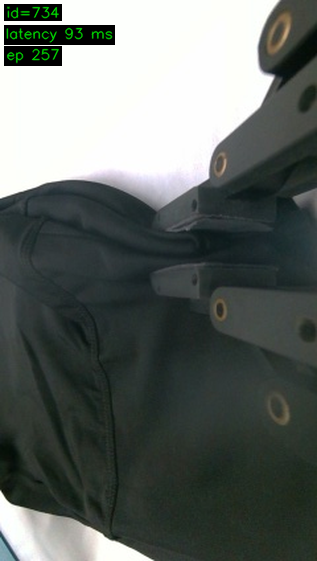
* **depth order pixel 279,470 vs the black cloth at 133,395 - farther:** The black cloth at 133,395
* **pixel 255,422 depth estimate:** 0.125 meters
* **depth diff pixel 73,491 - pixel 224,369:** 0.066 meters
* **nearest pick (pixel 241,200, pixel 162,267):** Pixel 241,200
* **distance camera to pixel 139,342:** 0.159 meters
